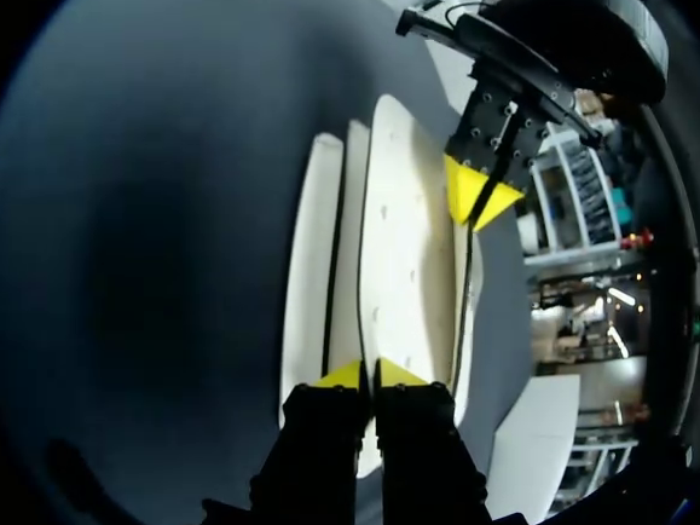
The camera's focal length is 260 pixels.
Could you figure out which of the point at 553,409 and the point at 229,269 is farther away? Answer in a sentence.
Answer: The point at 553,409 is farther.
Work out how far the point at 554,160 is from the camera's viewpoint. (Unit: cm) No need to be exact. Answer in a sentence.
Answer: Its depth is about 193 centimetres.
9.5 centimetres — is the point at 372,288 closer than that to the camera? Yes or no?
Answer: no
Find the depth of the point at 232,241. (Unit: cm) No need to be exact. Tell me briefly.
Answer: Close to 13 centimetres.
